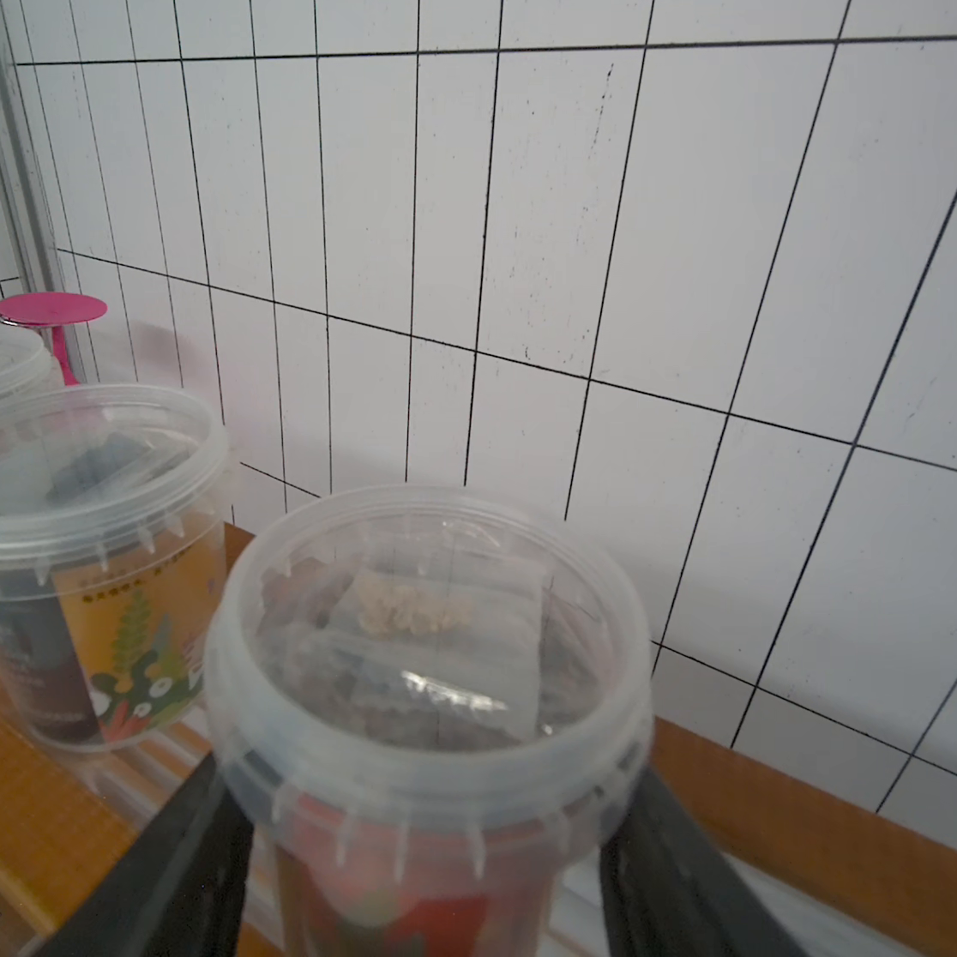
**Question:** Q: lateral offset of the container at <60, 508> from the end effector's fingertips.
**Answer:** Left: 7.3 cm.

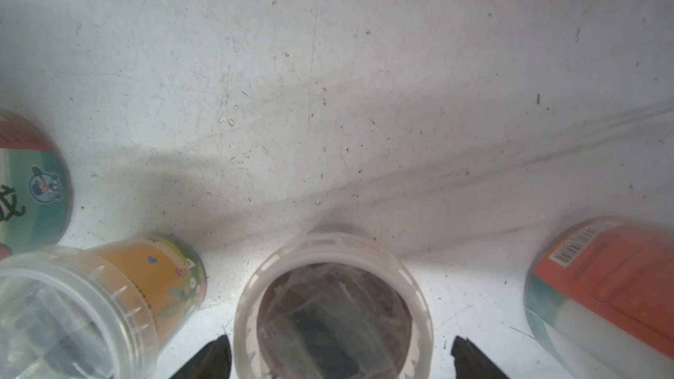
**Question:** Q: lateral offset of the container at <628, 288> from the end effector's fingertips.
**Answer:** Right: 11.4 cm.

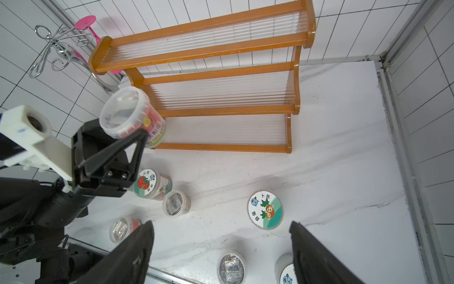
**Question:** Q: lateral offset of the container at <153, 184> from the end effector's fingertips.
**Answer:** Left: 19.6 cm.

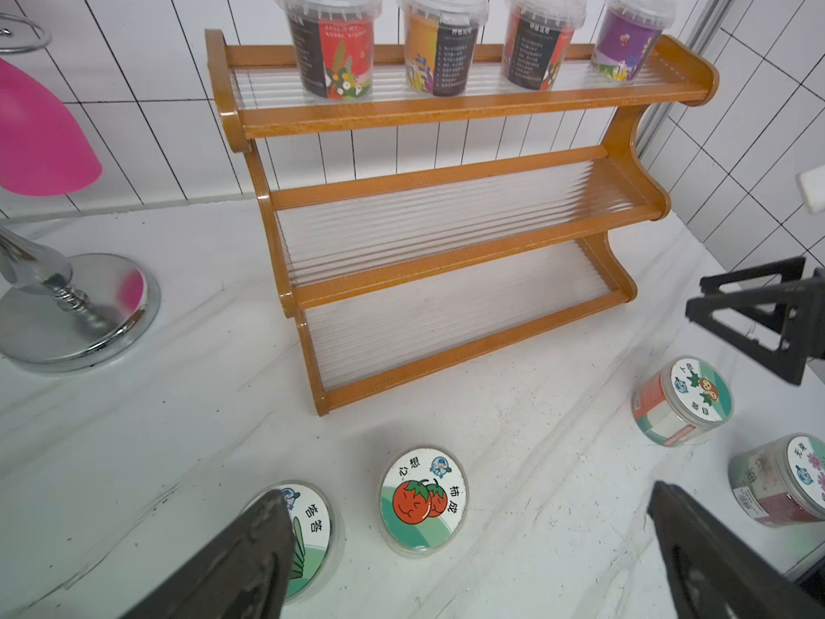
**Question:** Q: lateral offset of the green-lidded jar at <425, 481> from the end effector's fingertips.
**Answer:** Left: 3.4 cm.

